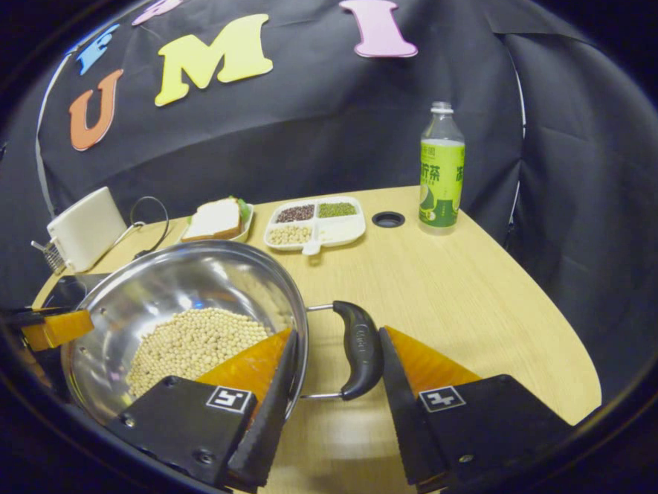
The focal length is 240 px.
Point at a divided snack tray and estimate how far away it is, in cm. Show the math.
Position in the image: (334, 231)
Edges: (265, 232), (365, 220)
Size in pixels = sqrt((365 - 265)^2 + (232 - 220)^2) = 101 px
Physical size ≈ 16.7 cm
Depth = focal length * physical size / size in pixels = 240 * 16.7 / 101 = 39.7 cm
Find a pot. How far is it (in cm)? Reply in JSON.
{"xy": [218, 274], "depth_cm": 23.0}
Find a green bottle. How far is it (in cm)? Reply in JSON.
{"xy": [443, 142], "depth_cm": 26.5}
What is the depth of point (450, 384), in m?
0.074
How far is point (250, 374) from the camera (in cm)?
8.7
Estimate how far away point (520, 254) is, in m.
0.669
